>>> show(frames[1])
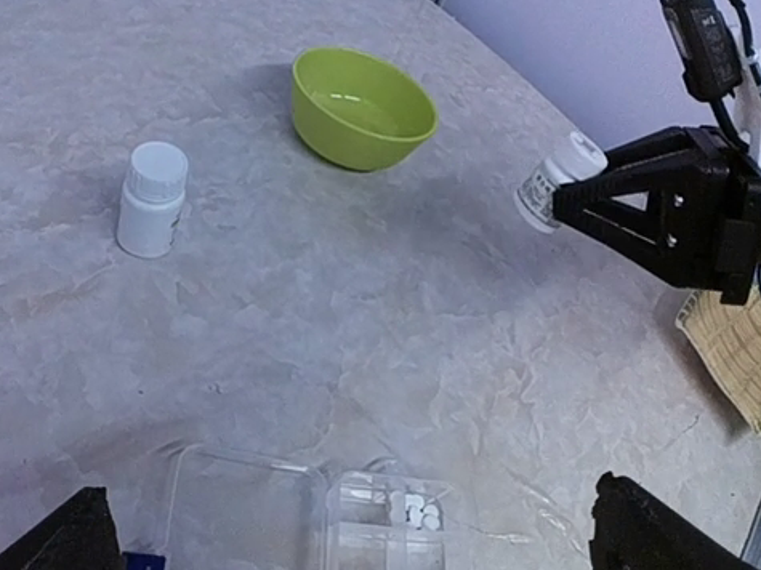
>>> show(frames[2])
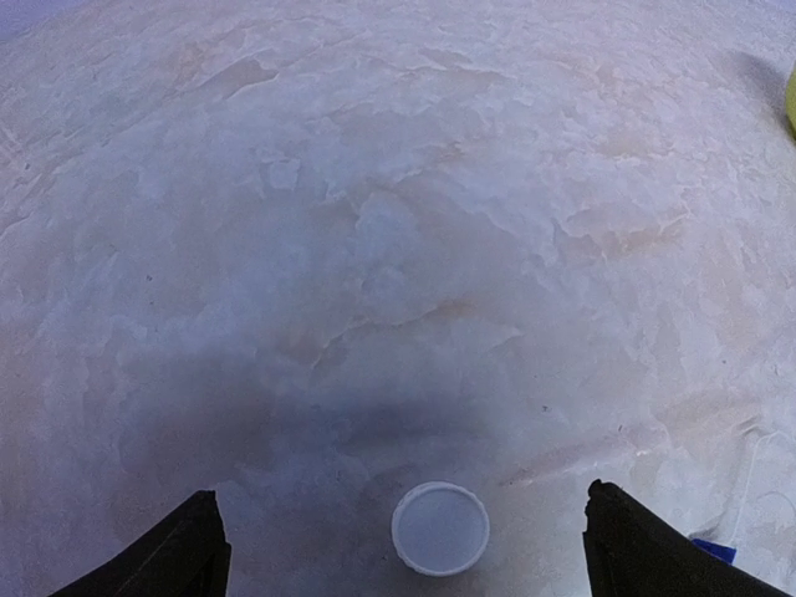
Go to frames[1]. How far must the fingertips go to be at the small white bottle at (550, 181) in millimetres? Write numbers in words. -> two hundred nineteen millimetres
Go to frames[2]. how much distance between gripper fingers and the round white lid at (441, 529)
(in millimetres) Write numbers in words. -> thirty millimetres
